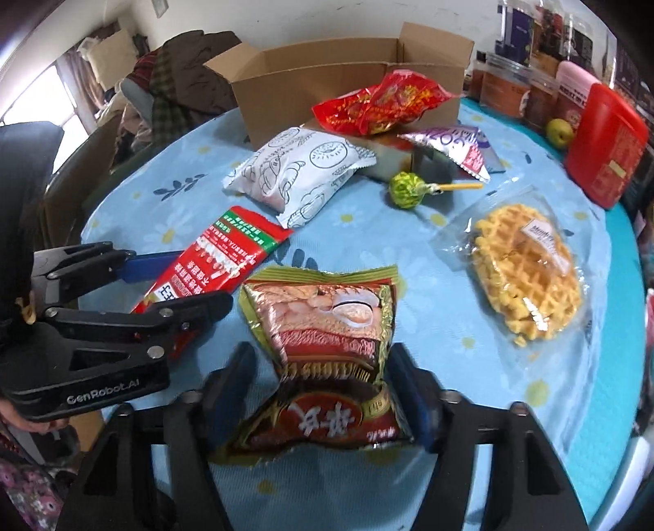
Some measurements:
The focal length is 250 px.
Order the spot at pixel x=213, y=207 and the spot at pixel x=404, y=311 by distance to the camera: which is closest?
the spot at pixel x=404, y=311
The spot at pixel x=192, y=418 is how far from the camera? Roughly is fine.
6 cm
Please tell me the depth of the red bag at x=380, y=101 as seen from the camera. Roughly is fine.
13 cm
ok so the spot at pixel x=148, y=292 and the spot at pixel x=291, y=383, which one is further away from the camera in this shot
the spot at pixel x=148, y=292
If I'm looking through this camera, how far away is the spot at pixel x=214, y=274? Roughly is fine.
15 cm
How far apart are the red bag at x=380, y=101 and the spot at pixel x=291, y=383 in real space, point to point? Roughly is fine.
17 cm
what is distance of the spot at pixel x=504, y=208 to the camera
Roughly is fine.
13 cm
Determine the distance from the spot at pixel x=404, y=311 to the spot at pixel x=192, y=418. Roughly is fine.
11 cm
